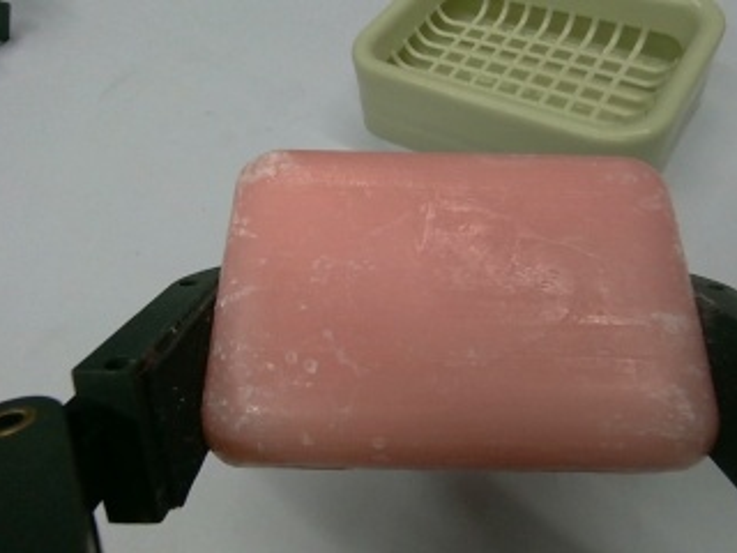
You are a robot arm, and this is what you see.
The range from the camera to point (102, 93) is 27.5 cm.
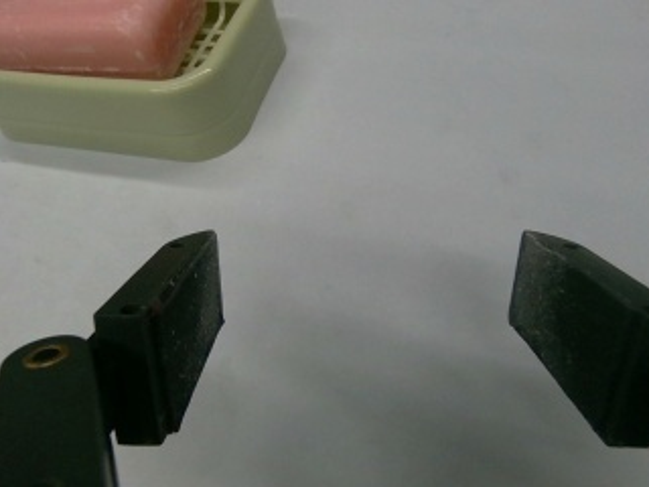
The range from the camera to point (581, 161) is 15.2 cm.
